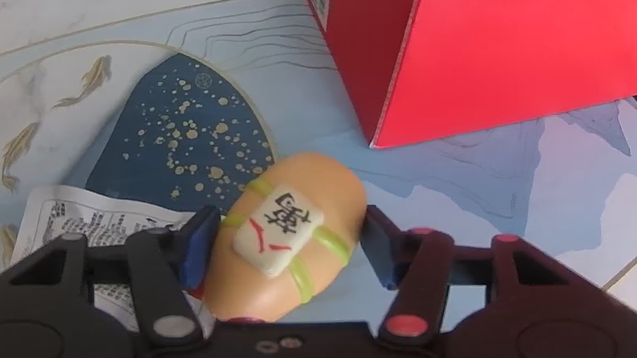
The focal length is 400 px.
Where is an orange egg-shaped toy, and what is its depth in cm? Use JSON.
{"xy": [290, 233], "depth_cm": 11.2}
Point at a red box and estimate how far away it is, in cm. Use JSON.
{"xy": [440, 47], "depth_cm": 15.2}
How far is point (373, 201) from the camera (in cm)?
18.7
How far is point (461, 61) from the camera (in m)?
0.16
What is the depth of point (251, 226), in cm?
11.4
